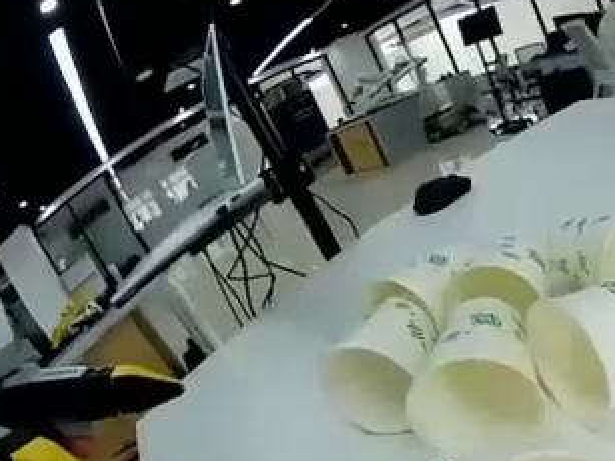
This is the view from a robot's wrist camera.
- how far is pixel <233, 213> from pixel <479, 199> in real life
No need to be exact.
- 345 millimeters.
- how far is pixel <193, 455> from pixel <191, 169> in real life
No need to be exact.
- 6188 millimeters.
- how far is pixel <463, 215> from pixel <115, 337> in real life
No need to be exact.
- 1596 millimeters.
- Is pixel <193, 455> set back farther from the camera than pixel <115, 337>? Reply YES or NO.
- NO.
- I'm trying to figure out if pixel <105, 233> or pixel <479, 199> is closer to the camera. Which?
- Pixel <479, 199>.
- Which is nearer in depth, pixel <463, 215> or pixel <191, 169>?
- Pixel <463, 215>.
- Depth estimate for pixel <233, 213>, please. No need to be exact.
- 591 millimeters.
